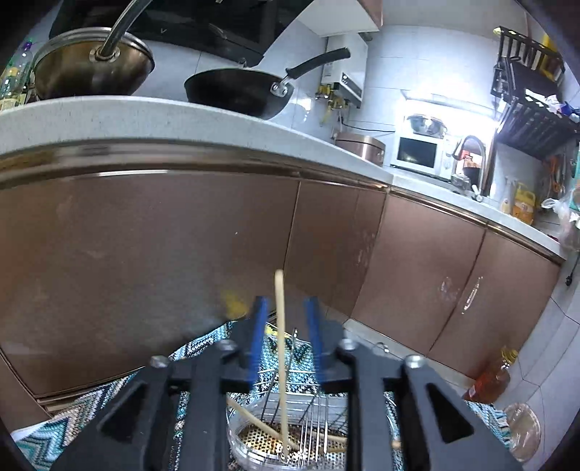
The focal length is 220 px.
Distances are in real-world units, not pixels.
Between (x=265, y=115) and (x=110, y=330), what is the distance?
2.002 feet

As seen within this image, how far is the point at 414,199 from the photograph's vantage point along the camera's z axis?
2.561 feet

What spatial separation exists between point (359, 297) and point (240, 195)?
882 mm

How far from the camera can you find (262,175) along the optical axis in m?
0.333

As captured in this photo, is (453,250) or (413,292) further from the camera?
(413,292)

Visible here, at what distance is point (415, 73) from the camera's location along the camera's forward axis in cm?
101.3

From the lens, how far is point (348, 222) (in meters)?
0.637

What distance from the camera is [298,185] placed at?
0.406 m

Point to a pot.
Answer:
[91, 65]

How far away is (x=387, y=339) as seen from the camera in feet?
3.073

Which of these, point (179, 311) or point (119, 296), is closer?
point (119, 296)

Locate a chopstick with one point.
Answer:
(281, 344)

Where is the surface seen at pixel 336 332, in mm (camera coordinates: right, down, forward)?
(22, 39, 92)

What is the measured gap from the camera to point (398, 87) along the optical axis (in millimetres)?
1129

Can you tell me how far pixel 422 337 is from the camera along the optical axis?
0.812 metres

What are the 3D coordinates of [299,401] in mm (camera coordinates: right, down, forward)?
(12, 152, 177)

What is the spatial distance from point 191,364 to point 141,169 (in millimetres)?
214

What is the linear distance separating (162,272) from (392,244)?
0.869 metres

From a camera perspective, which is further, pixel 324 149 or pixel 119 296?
pixel 324 149
